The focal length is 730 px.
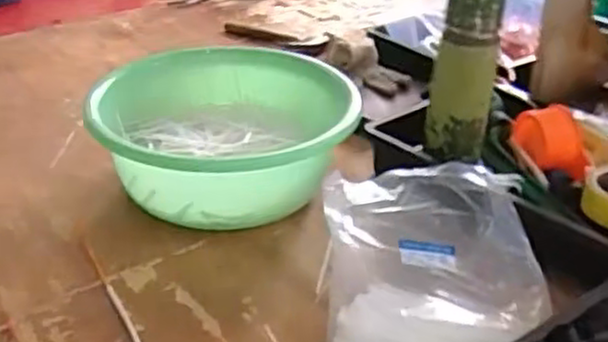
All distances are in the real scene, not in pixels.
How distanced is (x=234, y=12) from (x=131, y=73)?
576 mm

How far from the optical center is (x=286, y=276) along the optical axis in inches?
29.62

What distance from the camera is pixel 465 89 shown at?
2.734 feet

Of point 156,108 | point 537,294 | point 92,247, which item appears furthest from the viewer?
point 156,108

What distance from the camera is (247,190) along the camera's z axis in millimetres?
758

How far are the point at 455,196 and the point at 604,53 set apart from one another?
50.8cm

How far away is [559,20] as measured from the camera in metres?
1.071

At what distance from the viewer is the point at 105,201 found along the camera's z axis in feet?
2.851

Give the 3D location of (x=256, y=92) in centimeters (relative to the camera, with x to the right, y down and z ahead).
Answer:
(-6.6, -10.6, 99.1)

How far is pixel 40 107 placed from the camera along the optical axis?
1.082 metres

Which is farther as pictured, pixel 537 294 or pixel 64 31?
pixel 64 31

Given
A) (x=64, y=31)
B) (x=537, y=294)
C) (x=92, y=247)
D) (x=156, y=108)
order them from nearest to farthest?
(x=537, y=294) < (x=92, y=247) < (x=156, y=108) < (x=64, y=31)

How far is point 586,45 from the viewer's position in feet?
3.710

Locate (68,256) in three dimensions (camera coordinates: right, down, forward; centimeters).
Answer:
(-25.1, 9.1, 76.4)

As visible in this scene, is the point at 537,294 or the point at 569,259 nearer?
the point at 537,294

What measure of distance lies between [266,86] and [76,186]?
0.285 metres

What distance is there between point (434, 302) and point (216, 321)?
0.200m

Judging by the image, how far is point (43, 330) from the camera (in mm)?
668

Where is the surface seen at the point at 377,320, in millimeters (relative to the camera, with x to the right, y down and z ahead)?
(63, 132, 671)

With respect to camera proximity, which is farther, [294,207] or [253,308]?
[294,207]

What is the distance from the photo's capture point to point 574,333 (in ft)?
1.962

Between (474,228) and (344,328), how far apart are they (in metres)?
0.170

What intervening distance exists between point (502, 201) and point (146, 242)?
373mm
